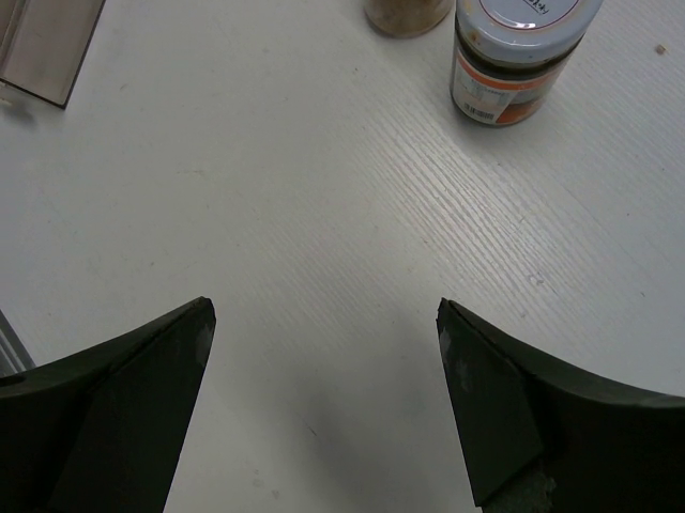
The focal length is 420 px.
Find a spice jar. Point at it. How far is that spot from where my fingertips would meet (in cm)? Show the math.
Where the fingertips would meet: at (324, 309), depth ≈ 14.9 cm
Spice jar: at (400, 18), depth ≈ 26.6 cm
Ahead = object depth - fingertip depth = 26.6 - 14.9 = 11.7 cm
Right of the fingertips ≈ 4.3 cm
Down from the fingertips ≈ -17.3 cm
Straight-line distance = √(ahead² + right² + down²) = √(11.7² + 4.3² + (-17.3)²) = 21.3 cm
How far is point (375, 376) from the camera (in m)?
0.28
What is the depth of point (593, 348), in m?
0.25
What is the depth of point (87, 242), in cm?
33.2
